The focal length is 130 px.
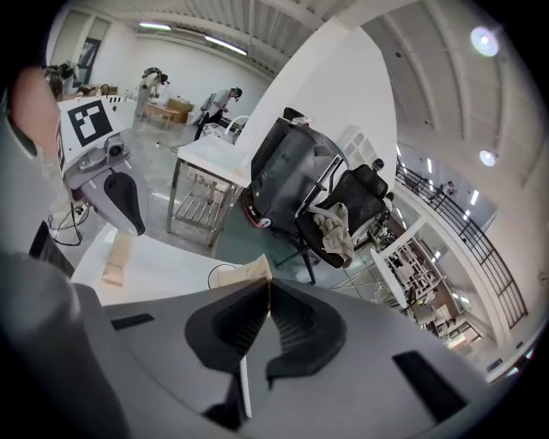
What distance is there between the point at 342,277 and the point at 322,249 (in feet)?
3.703

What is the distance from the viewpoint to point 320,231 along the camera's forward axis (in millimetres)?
1050

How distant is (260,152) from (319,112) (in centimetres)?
130.1

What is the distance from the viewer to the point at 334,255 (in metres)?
0.880

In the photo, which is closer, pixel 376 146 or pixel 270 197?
pixel 270 197

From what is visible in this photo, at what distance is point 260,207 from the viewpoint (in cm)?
127.2

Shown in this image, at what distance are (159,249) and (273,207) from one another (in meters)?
1.031

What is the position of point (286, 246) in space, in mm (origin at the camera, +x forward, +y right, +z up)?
(1364, 152, -324)

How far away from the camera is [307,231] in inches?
37.52

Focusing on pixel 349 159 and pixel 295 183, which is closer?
pixel 295 183

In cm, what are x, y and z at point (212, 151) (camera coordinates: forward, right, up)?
(82.4, -42.5, 46.6)

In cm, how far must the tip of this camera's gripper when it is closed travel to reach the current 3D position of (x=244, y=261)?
91.3

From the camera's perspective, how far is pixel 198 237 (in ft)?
3.882

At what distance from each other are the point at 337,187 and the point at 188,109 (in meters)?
4.832

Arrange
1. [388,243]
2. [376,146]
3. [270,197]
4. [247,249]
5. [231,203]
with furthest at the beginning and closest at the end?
[388,243] → [376,146] → [270,197] → [247,249] → [231,203]

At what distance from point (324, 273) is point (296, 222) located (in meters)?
0.893

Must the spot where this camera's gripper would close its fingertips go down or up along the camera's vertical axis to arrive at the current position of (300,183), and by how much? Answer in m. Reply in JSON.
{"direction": "up", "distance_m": 0.353}

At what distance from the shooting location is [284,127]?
55.53 inches

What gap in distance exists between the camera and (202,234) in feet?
4.019

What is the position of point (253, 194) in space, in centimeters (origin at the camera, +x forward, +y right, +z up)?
(138.9, -20.0, 24.1)

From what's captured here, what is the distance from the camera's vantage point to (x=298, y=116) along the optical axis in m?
1.463

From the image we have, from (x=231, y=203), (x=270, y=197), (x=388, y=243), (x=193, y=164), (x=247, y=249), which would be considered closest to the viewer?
(x=193, y=164)

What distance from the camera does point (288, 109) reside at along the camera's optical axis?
1.477 meters

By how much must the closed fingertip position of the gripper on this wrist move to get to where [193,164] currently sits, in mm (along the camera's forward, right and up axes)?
(565, -458, 363)

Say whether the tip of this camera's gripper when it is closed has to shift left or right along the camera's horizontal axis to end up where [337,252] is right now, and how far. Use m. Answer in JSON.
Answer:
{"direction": "right", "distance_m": 0.492}

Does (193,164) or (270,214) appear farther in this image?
(270,214)

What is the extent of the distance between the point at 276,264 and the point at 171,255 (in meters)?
0.941
